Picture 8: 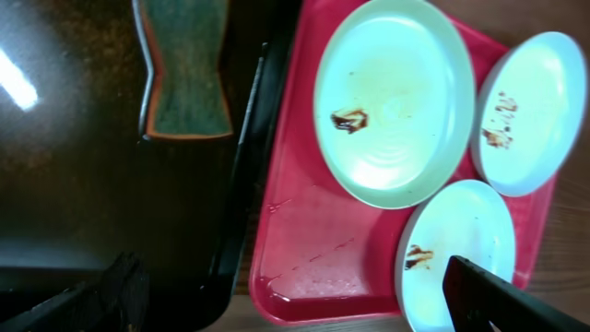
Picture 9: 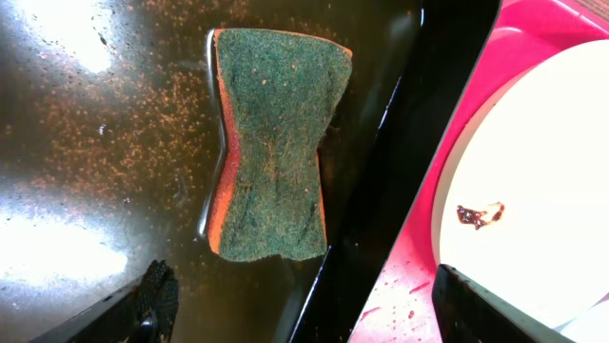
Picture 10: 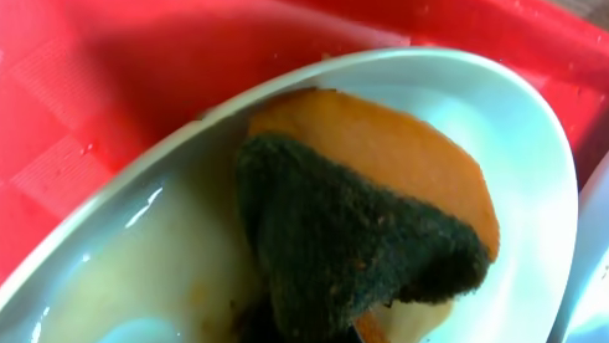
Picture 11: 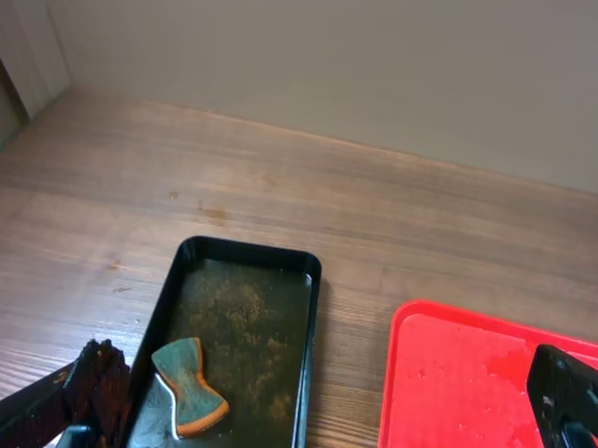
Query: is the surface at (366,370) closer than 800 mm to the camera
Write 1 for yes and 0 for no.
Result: 1
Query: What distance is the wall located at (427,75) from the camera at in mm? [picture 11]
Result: 644
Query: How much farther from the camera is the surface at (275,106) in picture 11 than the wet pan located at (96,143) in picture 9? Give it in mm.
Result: 620
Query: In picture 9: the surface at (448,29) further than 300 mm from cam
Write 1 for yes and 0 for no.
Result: 0
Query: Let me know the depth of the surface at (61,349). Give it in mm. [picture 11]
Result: 472
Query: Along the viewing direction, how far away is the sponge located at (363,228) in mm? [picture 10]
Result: 66
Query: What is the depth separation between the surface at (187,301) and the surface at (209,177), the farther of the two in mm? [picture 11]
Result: 151
